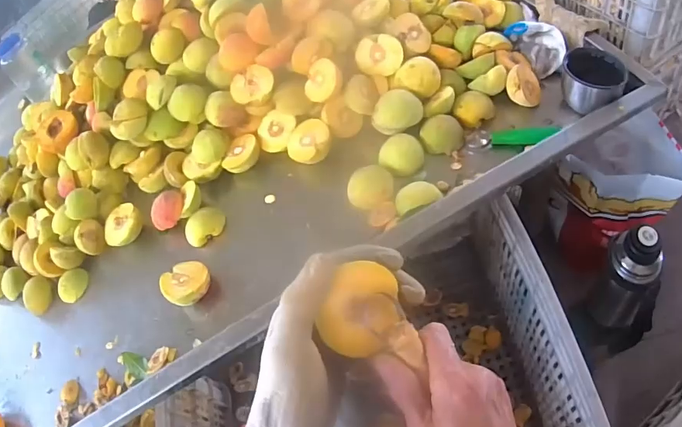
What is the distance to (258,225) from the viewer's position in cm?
62.8

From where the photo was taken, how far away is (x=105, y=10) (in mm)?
1219

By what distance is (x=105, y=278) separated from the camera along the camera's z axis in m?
0.65

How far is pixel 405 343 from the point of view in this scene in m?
0.29

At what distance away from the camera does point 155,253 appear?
2.157ft

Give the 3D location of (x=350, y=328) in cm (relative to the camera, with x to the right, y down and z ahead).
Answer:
(0.6, 7.4, 30.4)

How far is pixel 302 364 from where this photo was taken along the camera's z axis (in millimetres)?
280

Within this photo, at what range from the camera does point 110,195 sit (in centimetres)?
71.0

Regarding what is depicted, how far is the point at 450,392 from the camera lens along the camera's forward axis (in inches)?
10.84

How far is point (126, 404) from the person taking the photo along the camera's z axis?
1.522 ft
